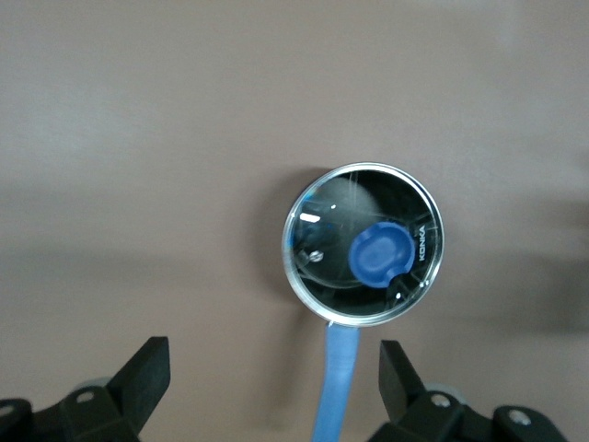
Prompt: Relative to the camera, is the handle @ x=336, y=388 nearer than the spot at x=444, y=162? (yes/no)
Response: Yes

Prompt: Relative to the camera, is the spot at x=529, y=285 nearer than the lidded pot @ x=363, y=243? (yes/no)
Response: No

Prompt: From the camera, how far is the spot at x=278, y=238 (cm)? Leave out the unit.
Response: 44.7

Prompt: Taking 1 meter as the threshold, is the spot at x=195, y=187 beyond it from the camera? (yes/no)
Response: No

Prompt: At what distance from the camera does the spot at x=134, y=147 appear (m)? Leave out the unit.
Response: 0.416

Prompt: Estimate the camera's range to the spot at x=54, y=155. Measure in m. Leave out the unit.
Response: 0.408

